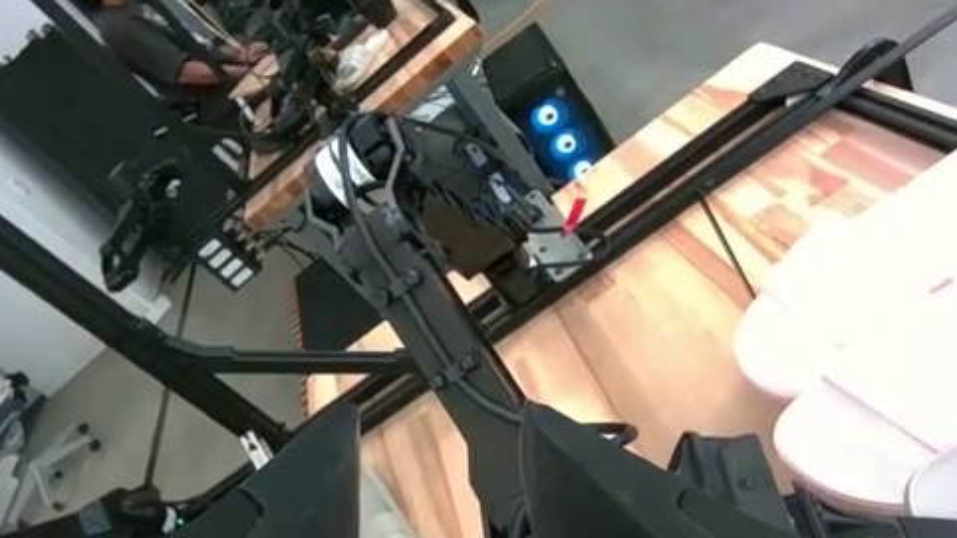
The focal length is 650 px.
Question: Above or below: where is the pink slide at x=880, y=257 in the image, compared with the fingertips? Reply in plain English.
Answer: The pink slide at x=880, y=257 appears above the fingertips in the image.

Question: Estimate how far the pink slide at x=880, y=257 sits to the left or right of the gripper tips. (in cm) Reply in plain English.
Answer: 31.0 centimetres to the right, approximately.

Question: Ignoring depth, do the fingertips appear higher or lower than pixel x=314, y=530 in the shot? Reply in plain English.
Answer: The fingertips are higher in the shot.

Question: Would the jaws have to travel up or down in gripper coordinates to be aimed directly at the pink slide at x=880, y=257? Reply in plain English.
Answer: It's down.

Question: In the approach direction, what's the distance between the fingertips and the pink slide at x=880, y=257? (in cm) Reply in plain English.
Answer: 31.6 centimetres.

